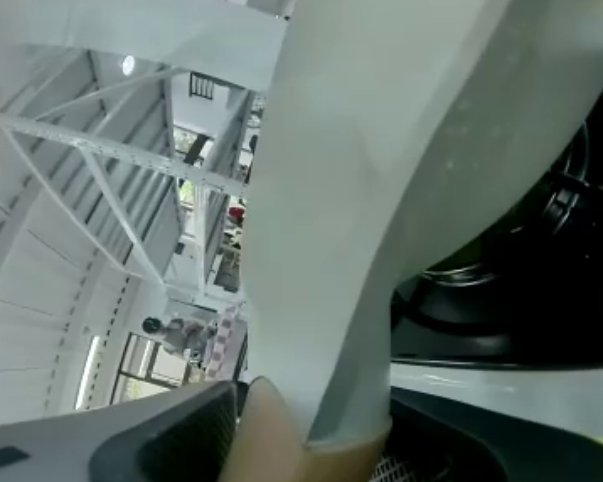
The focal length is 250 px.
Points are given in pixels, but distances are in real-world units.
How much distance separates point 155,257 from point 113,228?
0.44 metres

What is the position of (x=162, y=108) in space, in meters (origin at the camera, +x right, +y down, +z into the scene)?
(-0.722, -0.709, 1.170)

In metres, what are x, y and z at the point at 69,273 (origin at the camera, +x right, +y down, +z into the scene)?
(-3.083, 0.390, 2.654)

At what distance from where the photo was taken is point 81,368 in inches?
112.57

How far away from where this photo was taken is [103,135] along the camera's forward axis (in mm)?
747

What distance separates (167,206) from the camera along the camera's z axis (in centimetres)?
179.1

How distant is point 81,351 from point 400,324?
478.2 cm

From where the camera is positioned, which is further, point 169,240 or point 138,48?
point 169,240

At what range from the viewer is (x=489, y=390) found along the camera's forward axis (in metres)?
0.09

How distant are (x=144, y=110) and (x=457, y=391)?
1370 mm

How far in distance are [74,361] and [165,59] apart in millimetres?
4391

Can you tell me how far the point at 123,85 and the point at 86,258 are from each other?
3438mm

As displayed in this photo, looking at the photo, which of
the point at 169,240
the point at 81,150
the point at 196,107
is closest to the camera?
the point at 81,150

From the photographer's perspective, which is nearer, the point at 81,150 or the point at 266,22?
the point at 81,150

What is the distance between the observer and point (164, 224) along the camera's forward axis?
1833 mm

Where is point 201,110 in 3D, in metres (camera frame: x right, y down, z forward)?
(-2.883, -3.852, 6.765)

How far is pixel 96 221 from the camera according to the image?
1.48m

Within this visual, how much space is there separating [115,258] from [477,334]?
251.4cm

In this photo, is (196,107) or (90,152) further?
(196,107)

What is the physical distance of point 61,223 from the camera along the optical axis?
2277 millimetres

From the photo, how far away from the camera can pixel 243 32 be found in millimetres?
801

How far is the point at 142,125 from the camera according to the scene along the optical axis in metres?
1.03

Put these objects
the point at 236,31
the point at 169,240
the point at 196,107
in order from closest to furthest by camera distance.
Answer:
the point at 236,31 < the point at 169,240 < the point at 196,107
